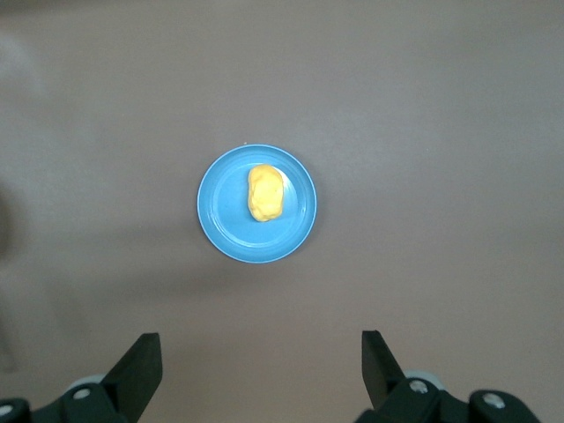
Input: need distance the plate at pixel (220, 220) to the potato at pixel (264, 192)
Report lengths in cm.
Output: roughly 9.6 cm
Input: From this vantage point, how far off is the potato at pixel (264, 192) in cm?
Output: roughly 54.3 cm
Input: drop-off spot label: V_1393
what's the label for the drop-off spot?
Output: the drop-off spot label is V_1393.
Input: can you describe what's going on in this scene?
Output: a round dish with a lumpy item on it sits on a plain, smooth greyish surface. two dark gripper fingers poke in from the bottom corners, and neither is touching anything.
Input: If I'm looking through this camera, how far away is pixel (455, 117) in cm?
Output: roughly 57.9 cm
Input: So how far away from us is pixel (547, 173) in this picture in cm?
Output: roughly 59.3 cm
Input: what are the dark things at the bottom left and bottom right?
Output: they're the fingers of the gripper.
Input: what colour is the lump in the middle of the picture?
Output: it's yellow.
